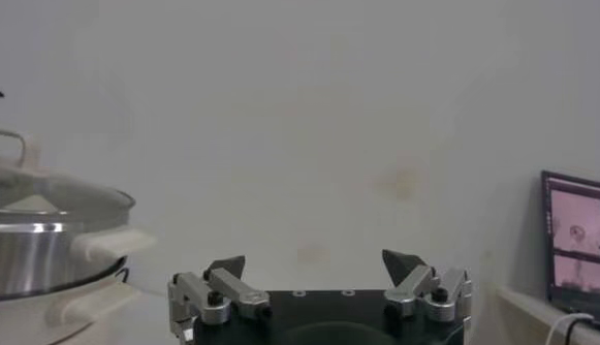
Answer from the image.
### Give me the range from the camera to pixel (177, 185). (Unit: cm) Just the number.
70.3

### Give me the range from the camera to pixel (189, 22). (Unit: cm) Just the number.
71.4

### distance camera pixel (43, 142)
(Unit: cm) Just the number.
69.6

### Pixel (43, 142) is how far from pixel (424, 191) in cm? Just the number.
79.8

